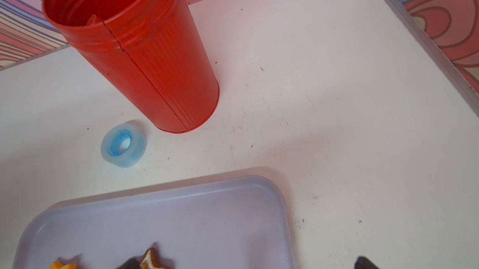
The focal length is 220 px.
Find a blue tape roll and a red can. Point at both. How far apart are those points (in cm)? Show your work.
Blue tape roll: pixel (123, 147), depth ≈ 29.9 cm
Red can: pixel (114, 3), depth ≈ 23.3 cm
Difference in the image plane ≈ 14.7 cm
Depth difference = 29.9 - 23.3 = 6.6 cm
Distance = √(difference in the image plane² + depth difference²) = √(14.7² + 6.6²) = 16.1 cm
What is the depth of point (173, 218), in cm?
25.3
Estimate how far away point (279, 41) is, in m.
0.34
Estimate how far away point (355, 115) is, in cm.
27.3
